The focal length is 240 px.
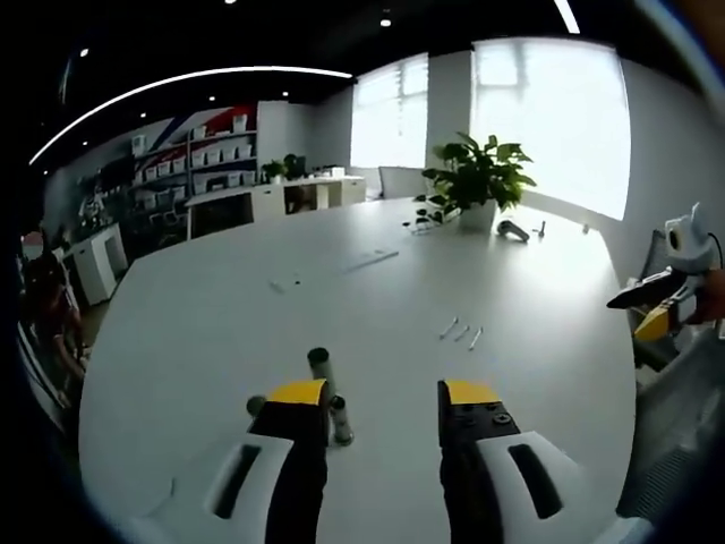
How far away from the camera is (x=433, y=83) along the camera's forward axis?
224.9 cm

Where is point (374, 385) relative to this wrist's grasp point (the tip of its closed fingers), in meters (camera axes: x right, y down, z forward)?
(-0.009, 0.057, 0.122)

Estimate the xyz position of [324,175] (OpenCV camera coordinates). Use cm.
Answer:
(-87.8, -162.4, 350.6)

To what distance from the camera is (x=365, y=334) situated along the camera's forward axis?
31.3 centimetres

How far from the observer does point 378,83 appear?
118.96 inches

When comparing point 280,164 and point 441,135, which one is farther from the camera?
point 280,164

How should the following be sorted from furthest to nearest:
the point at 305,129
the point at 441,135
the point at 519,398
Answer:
the point at 305,129, the point at 441,135, the point at 519,398

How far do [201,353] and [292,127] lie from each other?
223.22 inches

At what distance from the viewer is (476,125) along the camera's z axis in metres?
2.161

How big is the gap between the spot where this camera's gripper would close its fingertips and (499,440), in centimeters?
6.9

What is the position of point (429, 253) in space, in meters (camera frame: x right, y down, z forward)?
(0.124, -0.059, 0.583)

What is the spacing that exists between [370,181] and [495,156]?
336.6 cm

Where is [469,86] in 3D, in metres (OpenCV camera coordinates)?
(1.015, -2.156, 1.938)

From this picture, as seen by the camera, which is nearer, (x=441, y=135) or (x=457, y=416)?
(x=457, y=416)

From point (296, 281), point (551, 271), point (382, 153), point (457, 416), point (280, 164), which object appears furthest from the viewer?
point (382, 153)

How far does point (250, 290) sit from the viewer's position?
0.400 metres

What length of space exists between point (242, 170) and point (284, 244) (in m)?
4.686

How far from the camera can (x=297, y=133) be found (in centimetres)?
450.8

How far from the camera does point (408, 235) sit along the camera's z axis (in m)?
0.710

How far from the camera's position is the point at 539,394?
0.209m

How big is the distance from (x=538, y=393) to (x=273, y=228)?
848 mm

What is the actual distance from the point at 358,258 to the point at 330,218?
0.416 meters

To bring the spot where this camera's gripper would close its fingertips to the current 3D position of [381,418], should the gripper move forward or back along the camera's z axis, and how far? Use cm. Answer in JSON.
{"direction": "forward", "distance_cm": 8.6}

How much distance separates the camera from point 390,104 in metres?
3.022

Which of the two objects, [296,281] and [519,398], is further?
[296,281]

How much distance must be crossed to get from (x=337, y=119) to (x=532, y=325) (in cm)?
504.4

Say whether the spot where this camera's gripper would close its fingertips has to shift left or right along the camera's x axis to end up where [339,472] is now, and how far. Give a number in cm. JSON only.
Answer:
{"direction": "left", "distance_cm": 3.7}
